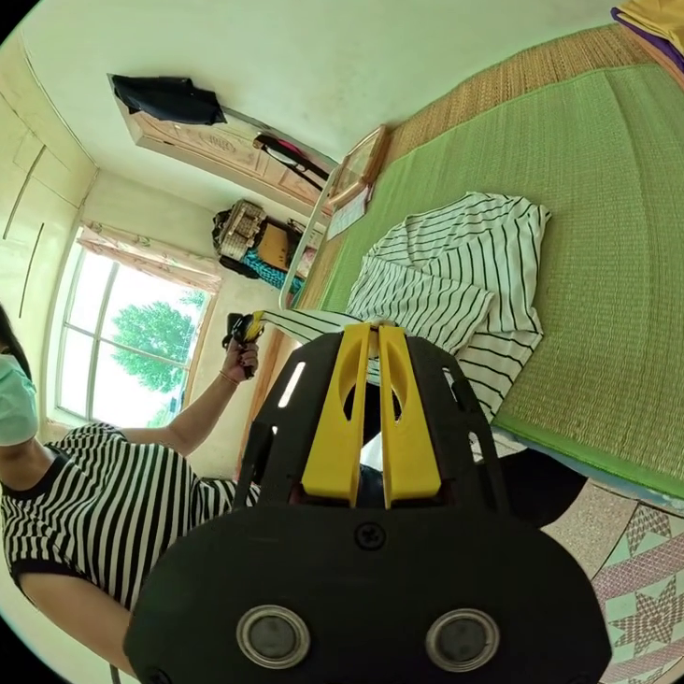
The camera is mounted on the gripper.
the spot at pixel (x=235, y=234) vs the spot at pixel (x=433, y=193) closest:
spot at pixel (x=433, y=193)
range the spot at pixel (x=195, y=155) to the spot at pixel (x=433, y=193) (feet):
6.9
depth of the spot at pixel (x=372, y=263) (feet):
2.4
